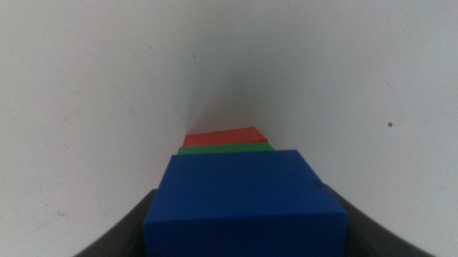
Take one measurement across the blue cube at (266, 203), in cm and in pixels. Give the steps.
Physical span ≈ 5.7 cm
Edges: (152, 203), (338, 203)
Span in the image = 338 - 152 = 186 px
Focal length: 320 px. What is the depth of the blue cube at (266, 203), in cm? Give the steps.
Depth = focal length · physical span / span in the image = 320 · 5.7 / 186 = 9.8 cm
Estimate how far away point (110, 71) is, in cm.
21.9
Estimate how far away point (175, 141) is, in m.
0.231
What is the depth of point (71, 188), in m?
0.230
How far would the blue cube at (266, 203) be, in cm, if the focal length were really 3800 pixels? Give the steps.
Depth = focal length · physical span / span in the image = 3800 · 5.7 / 186 = 116.5 cm
